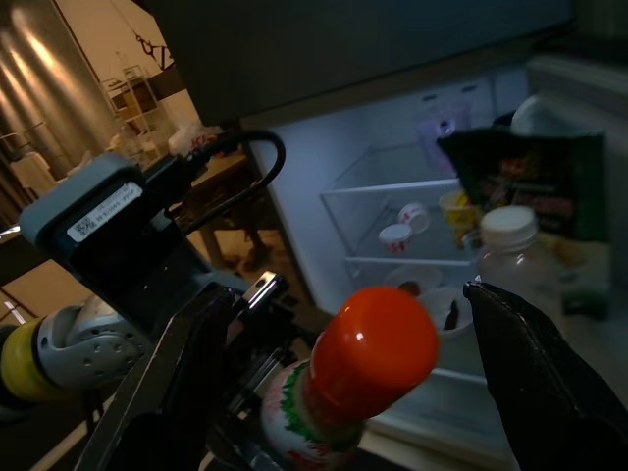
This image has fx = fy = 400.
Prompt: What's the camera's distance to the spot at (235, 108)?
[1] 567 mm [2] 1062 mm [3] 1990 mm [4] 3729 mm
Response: 1

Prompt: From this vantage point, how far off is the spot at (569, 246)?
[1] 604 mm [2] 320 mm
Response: 2

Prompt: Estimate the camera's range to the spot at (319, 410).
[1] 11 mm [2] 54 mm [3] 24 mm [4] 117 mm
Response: 4

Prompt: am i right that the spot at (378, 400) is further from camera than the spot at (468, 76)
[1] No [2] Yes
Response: 1

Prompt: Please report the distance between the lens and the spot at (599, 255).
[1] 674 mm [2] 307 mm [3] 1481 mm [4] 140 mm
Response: 2

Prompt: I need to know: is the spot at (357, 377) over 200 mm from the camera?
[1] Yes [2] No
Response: 2

